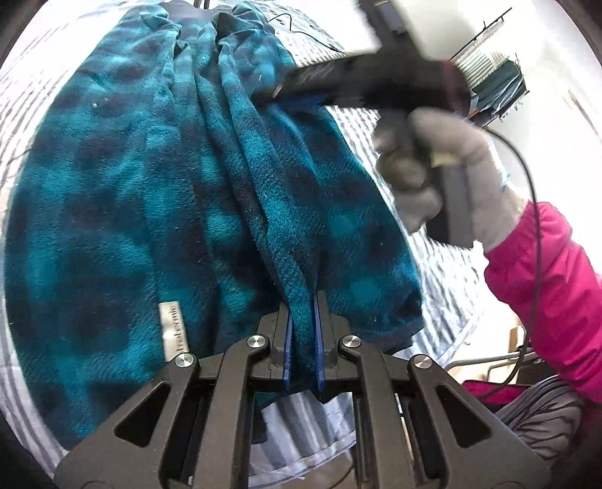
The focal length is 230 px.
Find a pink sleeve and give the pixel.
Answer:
[557,293]

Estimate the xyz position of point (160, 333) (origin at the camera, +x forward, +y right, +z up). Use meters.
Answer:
(0.098, -0.072, -0.050)

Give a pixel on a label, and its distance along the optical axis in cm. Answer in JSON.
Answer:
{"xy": [170, 327], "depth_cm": 10.2}

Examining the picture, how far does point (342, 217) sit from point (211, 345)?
0.362 feet

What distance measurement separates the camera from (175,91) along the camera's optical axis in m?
0.161

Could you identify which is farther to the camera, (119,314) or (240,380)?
(119,314)

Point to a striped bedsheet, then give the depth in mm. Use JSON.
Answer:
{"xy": [444, 271], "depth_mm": 294}

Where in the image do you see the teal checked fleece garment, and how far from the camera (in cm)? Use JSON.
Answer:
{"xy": [124, 196], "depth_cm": 11.1}

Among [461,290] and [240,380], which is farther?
[461,290]

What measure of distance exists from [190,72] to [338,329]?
10.35 inches

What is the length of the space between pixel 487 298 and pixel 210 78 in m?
0.535

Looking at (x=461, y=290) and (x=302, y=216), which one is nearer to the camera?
(x=302, y=216)

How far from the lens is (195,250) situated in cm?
12.4

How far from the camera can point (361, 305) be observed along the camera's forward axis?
14.5cm

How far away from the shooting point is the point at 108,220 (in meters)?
0.101

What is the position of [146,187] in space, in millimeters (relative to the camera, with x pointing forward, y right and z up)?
(119, -95, 31)

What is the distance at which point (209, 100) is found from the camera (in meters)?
0.165

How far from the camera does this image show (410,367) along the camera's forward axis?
67mm

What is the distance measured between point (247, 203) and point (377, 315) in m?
0.113

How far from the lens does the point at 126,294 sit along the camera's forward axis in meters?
0.095

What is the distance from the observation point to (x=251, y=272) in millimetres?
136
